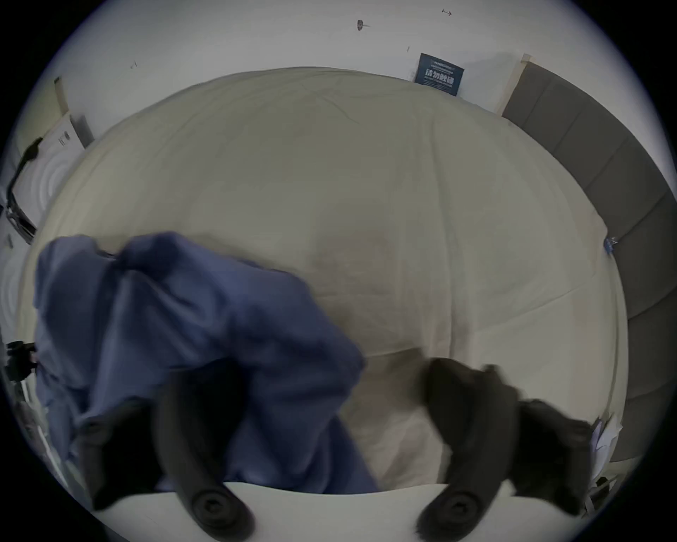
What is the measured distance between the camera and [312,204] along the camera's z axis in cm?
12.6

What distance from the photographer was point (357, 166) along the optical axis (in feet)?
0.479

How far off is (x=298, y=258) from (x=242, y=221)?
4.7cm

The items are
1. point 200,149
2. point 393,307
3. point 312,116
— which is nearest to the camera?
point 393,307

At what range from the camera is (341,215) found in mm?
125

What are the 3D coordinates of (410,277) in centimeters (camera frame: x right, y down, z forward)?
(4.2, 0.4, 11.3)

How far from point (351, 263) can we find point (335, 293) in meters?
0.020

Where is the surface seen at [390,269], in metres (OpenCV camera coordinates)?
(0.030, -0.001, 0.113)

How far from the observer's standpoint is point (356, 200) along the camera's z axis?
0.131m

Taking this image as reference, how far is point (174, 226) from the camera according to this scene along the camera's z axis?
0.362 feet

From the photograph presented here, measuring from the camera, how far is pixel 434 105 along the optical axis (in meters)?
0.267

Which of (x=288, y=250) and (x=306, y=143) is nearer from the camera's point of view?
(x=288, y=250)

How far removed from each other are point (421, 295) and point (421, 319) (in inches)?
0.55

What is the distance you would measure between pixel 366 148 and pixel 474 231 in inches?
4.64

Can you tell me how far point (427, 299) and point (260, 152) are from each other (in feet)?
0.562

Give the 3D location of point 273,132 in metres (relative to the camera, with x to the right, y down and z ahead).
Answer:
(-0.064, -0.136, 0.160)

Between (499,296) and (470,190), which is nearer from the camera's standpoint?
(499,296)

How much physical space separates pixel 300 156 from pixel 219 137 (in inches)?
4.16

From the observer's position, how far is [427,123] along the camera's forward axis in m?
0.209

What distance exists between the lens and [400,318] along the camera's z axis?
10.3cm

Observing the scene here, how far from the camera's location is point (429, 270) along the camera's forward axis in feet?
0.380

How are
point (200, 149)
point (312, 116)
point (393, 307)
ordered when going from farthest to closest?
point (312, 116), point (200, 149), point (393, 307)

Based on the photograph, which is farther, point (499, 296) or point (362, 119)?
point (362, 119)
